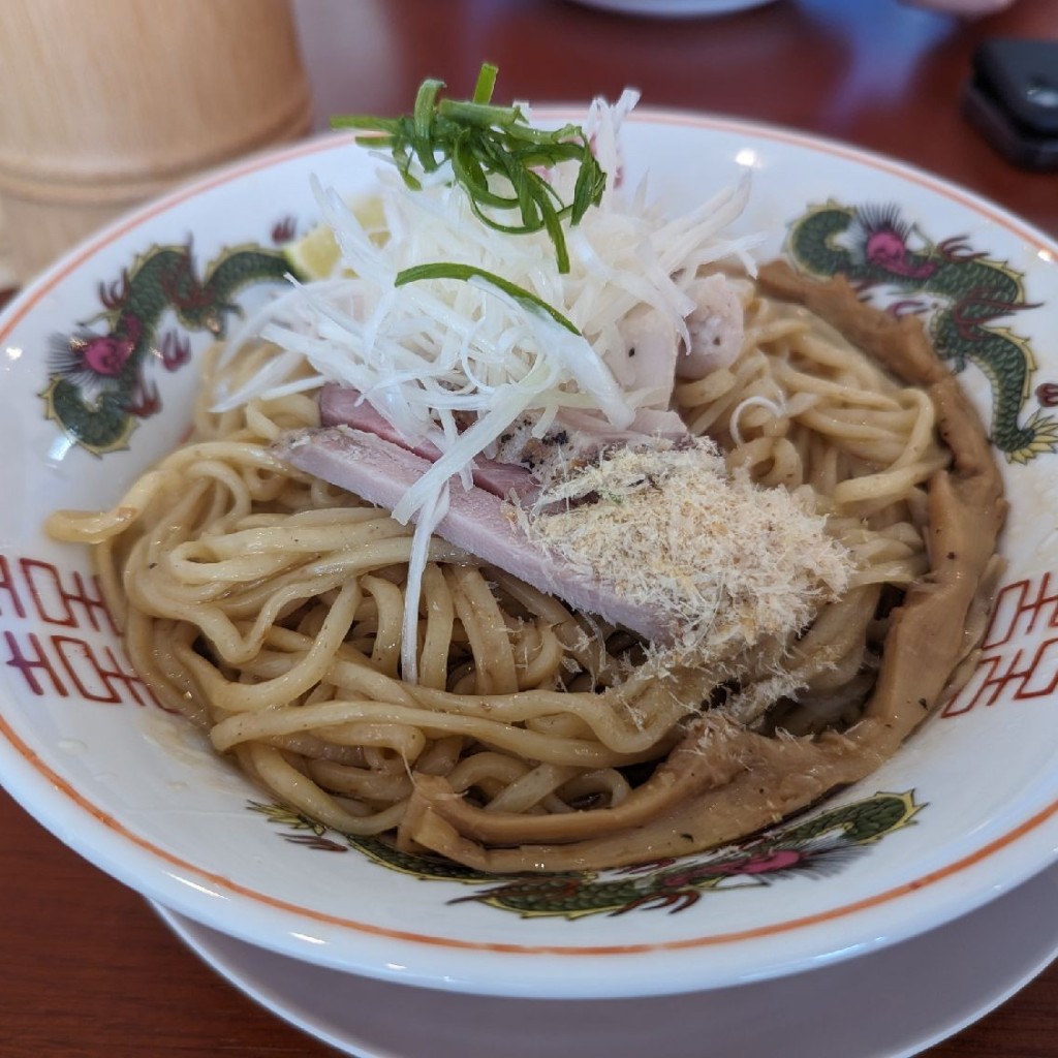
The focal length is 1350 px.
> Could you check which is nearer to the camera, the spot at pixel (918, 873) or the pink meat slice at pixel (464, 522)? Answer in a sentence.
Depth-wise, of the spot at pixel (918, 873) and the pink meat slice at pixel (464, 522), the nearer is the spot at pixel (918, 873).
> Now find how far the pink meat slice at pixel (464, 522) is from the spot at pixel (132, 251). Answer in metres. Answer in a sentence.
distance from the spot at pixel (132, 251) to the pink meat slice at pixel (464, 522) is roughly 0.108 m
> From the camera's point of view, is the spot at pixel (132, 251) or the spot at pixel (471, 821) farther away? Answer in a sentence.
In this photo, of the spot at pixel (471, 821) and the spot at pixel (132, 251), the more distant one is the spot at pixel (132, 251).
